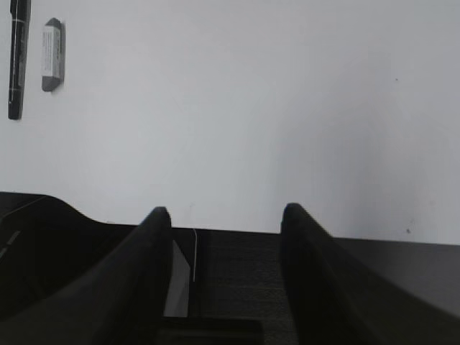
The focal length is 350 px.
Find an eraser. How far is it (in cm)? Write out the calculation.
Pixel: (50, 54)
Endpoints: (53, 18), (53, 90)
Span in the image = 90 - 18 = 72 px
Physical span ≈ 6.3 cm
Distance = focal length * physical span / span in the image = 350 * 6.3 / 72 = 30.6 cm
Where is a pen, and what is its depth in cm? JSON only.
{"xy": [16, 58], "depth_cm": 31.8}
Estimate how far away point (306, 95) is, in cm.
33.3
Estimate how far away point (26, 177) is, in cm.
33.3
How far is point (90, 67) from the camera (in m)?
0.327
